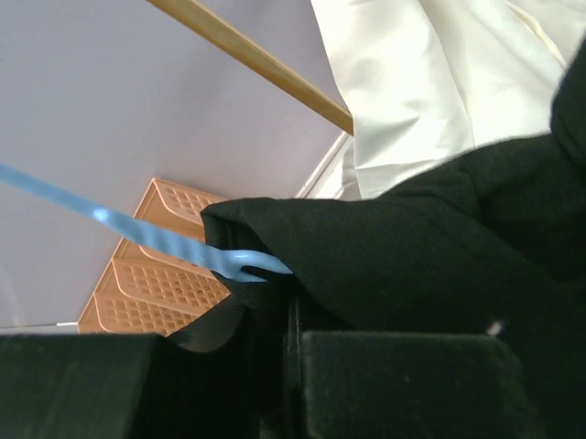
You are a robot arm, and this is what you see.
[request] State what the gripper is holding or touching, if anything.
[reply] Black fabric.
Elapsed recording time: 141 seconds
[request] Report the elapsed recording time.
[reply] The elapsed recording time is 141 seconds.
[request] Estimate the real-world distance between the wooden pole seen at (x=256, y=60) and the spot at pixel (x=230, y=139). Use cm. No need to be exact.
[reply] About 30 cm.
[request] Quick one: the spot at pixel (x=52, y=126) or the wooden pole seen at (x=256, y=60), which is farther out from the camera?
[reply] The spot at pixel (x=52, y=126).
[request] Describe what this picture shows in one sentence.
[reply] A close-up view shows black fabric beside a light blue hanger-like rod, with a wooden pole, white cloth and an orange perforated object behind.
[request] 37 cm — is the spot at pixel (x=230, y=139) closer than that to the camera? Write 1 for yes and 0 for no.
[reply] 0
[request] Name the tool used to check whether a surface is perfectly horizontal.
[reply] A spirit level.
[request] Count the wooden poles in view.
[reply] There is one wooden pole.
